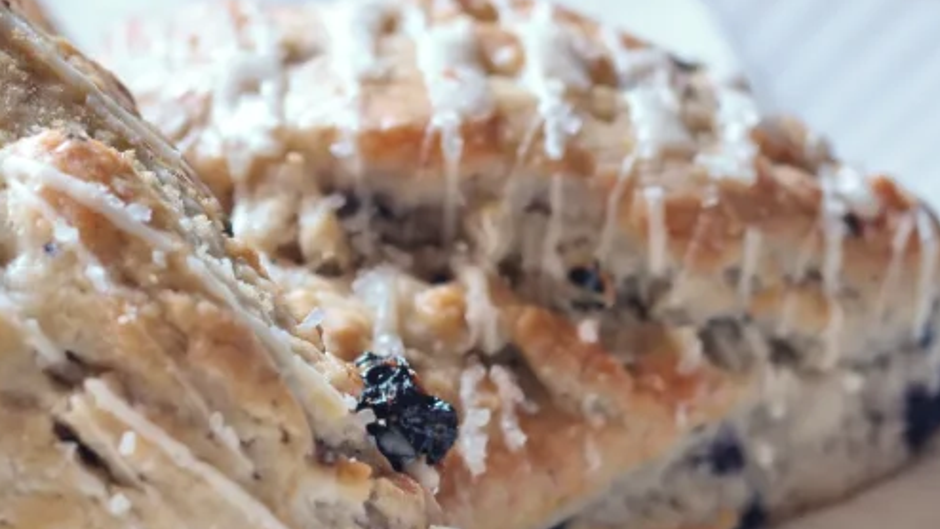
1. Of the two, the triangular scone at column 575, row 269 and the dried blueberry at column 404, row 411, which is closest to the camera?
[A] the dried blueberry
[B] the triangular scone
[A] the dried blueberry
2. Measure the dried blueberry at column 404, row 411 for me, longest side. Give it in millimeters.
10 mm
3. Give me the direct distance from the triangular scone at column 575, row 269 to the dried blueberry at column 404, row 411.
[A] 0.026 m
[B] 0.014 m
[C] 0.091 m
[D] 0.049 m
[D] 0.049 m
